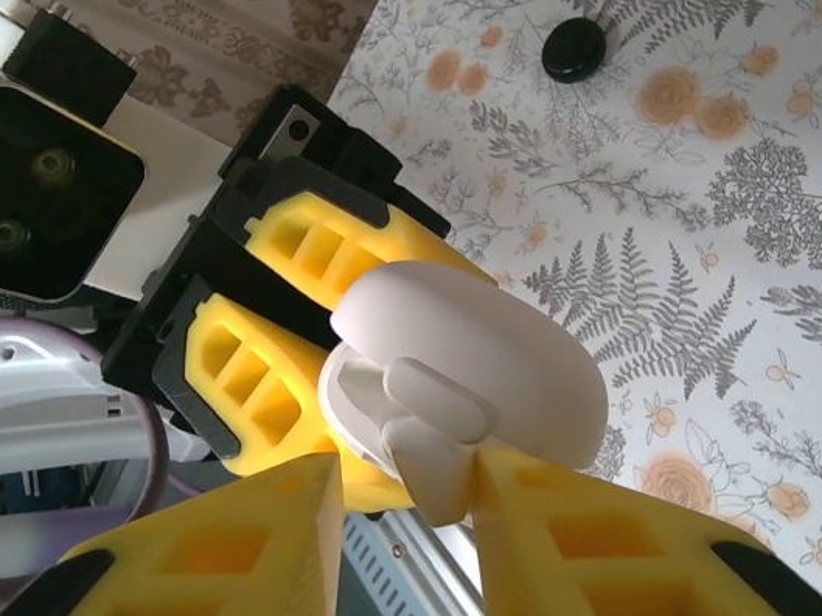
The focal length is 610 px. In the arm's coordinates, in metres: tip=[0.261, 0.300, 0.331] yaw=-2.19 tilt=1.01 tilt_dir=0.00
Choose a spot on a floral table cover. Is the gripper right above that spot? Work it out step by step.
Floral table cover: at (687, 204)
Spot straight below the gripper: (408, 478)
Error right in the picture: about -0.042 m (measured parallel to the ground, though from here the point appears right of the landing spot)
Error up in the picture: about 0.150 m
Picture right, in the arm's axes = (cos(yaw), sin(yaw)) = (cos(-2.19), sin(-2.19)) = (-0.580, -0.814)
Picture up, in the arm's axes = (-sin(yaw), cos(yaw)) = (0.814, -0.580)
Move = error right * picture right + error up * picture up = -0.042 * (-0.580, -0.814) + 0.150 * (0.814, -0.580) = (0.146, -0.053) m
Goal = tip + move = (0.261, 0.300) + (0.146, -0.053) = (0.407, 0.247) m
Distance to move = sqrt(0.146^2 + (-0.053)^2) = 0.155 m
Lined up (within 0.02 m)? 0.155 >= 0.02, so no
